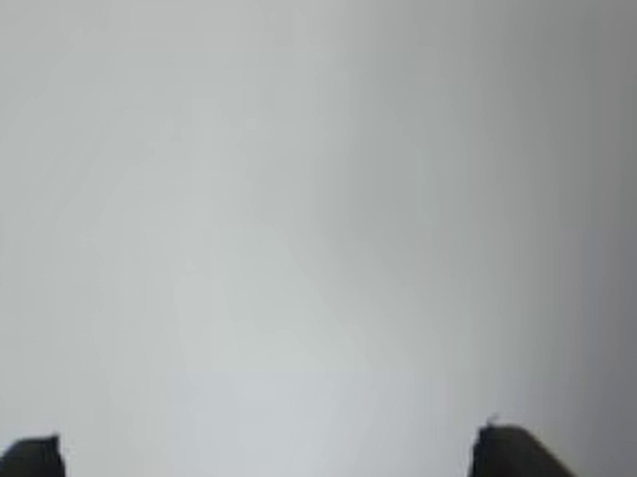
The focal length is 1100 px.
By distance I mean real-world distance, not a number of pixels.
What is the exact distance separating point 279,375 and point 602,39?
124mm

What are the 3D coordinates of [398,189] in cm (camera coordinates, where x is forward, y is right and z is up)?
(29.8, 2.1, 1.3)

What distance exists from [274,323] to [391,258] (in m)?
0.04

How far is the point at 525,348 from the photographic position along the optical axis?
301 millimetres

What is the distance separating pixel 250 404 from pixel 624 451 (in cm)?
10.4

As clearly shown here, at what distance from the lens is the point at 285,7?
0.29 meters

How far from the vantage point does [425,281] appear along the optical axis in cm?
30.1

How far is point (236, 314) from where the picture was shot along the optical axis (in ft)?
1.01

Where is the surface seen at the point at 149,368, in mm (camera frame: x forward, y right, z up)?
(314, -49, -38)

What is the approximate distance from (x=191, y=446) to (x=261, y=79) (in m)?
0.11

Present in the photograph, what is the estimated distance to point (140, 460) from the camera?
0.32 meters

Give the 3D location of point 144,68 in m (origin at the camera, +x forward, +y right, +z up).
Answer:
(0.300, -0.047, 0.046)

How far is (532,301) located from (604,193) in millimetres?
34

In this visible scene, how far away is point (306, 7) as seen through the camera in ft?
0.96

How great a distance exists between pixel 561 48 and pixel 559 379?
0.09 metres

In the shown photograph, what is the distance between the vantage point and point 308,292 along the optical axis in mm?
305

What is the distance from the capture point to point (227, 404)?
1.026ft

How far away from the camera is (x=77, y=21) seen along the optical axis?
0.984 feet
